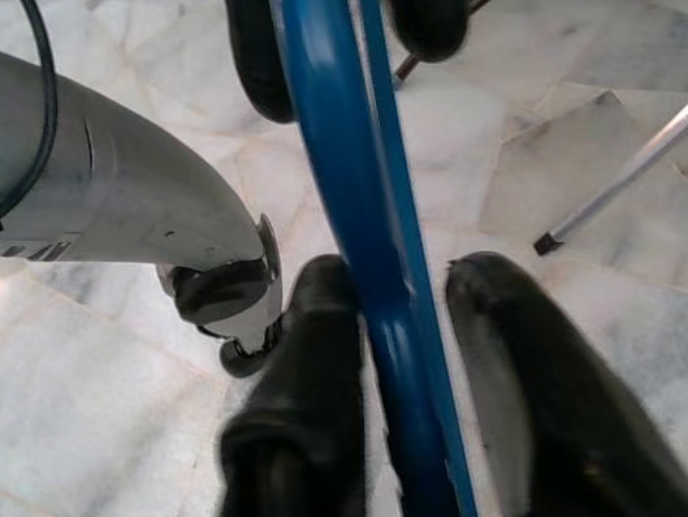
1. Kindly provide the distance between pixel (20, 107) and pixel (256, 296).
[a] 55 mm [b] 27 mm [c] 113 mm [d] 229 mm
d
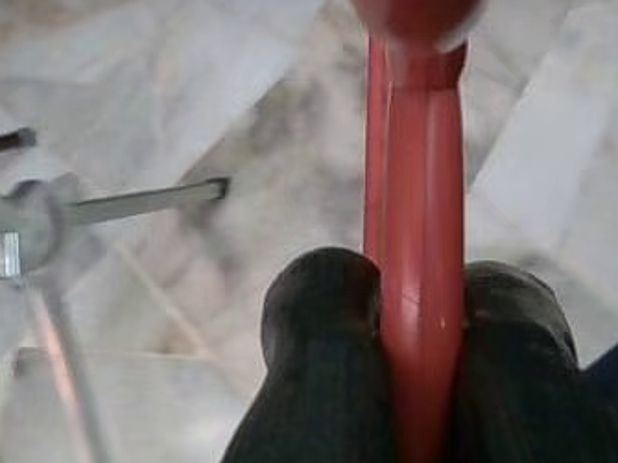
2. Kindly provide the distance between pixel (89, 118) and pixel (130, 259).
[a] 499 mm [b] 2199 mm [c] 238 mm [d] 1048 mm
c
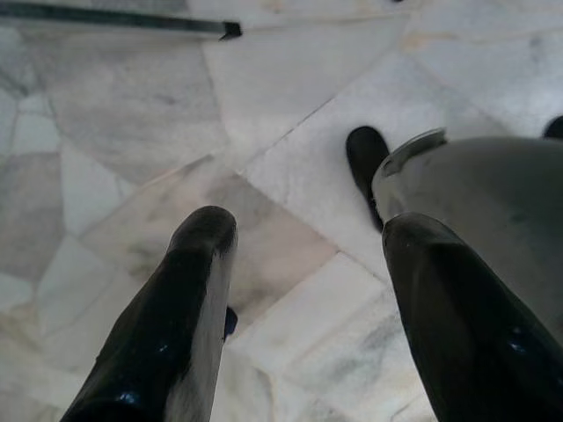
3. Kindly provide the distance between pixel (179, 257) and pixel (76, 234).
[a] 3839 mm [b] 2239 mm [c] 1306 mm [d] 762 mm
d
